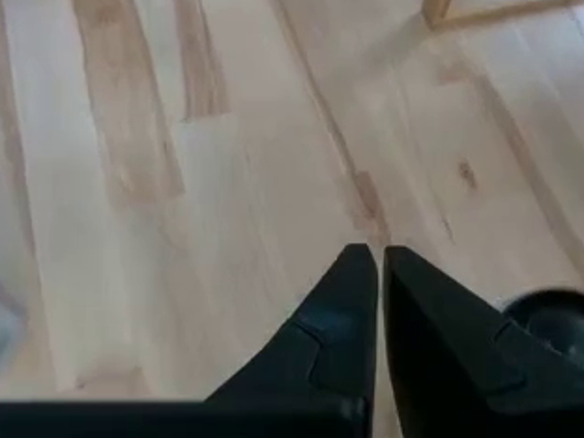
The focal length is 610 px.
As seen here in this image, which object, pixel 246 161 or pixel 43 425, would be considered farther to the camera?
pixel 246 161

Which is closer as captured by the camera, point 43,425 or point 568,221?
point 43,425

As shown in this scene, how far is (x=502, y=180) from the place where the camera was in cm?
38.1

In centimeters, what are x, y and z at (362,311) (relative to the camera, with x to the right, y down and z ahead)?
(0.9, 1.2, 7.9)

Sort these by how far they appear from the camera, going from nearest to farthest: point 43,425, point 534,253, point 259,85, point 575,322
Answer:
point 43,425 → point 575,322 → point 534,253 → point 259,85

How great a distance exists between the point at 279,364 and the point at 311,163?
31.9 centimetres

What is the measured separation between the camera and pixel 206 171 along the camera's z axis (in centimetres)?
37.6

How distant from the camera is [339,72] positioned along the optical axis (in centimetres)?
41.1

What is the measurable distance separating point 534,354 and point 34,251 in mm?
332

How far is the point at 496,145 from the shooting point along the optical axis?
0.39 metres

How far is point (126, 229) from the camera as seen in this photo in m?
0.36

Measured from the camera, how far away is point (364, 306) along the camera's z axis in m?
0.08

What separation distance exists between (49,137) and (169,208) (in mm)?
90

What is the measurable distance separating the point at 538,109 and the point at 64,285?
1.047 ft

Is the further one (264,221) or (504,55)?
(504,55)

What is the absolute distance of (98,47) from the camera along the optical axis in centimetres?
41.0

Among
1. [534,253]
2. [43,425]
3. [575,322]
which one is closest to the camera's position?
[43,425]

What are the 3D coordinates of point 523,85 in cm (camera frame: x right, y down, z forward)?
(16.3, -9.4, 41.3)

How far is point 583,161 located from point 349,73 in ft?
0.55

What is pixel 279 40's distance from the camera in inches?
16.50

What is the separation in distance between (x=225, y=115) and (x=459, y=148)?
0.15 meters

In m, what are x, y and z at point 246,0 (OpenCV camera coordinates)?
(-0.033, -0.158, 0.432)

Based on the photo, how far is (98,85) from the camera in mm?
399
